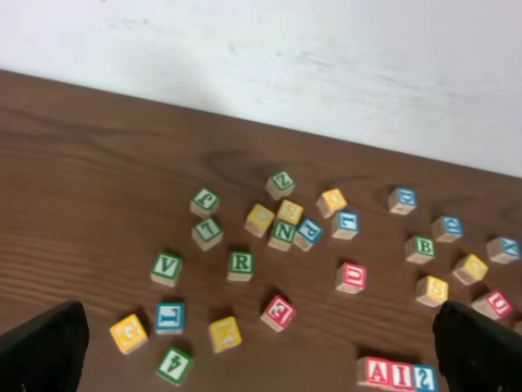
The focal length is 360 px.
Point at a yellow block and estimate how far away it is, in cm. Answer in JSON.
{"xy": [225, 333], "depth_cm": 40.7}
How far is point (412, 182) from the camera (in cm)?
61.5
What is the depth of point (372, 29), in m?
0.459
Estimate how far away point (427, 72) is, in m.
0.504
